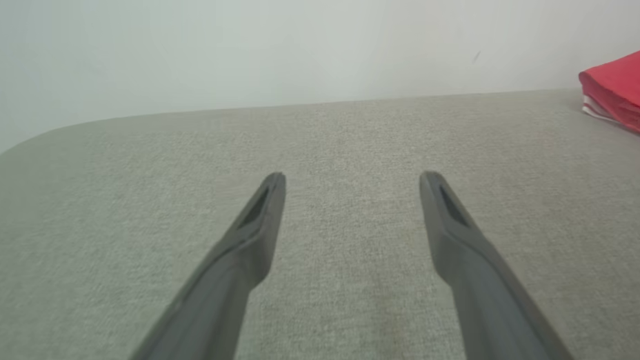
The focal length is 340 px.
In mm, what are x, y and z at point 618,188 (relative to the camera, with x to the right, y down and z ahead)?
(210, 6, 214)

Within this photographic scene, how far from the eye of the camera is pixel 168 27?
48.5 cm

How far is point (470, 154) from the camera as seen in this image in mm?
263

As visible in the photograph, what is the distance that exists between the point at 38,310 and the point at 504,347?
0.733 ft

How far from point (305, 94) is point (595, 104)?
1.271 ft

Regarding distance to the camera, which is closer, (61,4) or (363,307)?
(363,307)

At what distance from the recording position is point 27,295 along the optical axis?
0.19m

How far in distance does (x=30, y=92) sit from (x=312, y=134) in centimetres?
49.1

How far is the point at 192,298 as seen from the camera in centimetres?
6.9

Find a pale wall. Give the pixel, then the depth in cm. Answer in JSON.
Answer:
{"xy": [252, 0], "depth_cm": 47.1}

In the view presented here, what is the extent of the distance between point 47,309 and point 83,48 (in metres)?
0.45

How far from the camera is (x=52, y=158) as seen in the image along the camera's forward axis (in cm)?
32.1

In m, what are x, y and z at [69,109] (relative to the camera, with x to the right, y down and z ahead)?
(-0.388, -0.110, 0.541)

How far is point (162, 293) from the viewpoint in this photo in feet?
0.60

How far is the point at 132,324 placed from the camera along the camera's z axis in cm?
17.0

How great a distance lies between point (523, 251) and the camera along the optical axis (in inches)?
7.07

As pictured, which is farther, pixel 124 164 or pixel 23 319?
pixel 124 164

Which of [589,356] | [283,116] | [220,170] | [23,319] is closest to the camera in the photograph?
[589,356]
